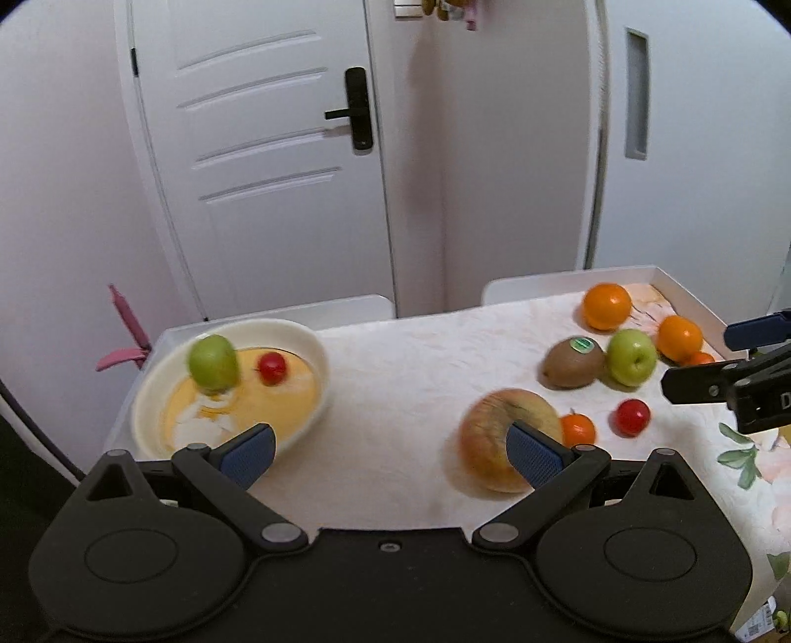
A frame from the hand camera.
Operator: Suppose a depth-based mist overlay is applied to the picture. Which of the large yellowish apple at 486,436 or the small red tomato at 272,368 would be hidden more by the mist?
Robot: the small red tomato
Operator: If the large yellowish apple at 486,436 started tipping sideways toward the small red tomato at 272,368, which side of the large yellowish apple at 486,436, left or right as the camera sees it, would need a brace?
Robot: left
